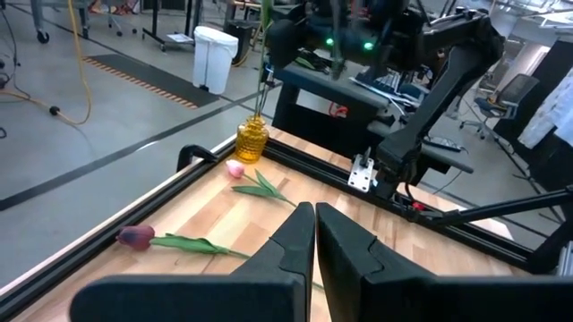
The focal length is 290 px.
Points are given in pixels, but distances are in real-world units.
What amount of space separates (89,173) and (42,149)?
14.06 inches

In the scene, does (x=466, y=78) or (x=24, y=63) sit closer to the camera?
(x=466, y=78)

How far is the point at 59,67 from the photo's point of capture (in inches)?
104.84

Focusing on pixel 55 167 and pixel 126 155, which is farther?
pixel 126 155

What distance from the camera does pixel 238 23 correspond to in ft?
13.359

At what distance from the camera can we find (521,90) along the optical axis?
14.556ft

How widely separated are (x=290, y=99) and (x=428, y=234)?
1082mm

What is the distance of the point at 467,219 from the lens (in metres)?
0.626

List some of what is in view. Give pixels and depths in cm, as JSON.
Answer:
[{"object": "ribbed amber vase", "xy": [252, 141], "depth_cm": 67.1}]

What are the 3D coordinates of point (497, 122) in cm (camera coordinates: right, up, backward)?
(352.8, 69.1, -486.4)

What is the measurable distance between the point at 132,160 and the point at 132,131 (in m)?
0.370

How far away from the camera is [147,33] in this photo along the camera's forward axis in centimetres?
400.3

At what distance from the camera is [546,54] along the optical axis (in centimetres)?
422.0

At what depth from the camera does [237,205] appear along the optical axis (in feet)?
1.801

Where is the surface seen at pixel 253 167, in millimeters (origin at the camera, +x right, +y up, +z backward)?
(-81, -9, -672)

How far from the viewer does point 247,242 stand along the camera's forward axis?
47.8 cm

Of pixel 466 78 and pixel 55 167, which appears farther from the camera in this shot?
pixel 55 167

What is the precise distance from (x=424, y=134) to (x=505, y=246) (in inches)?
12.94
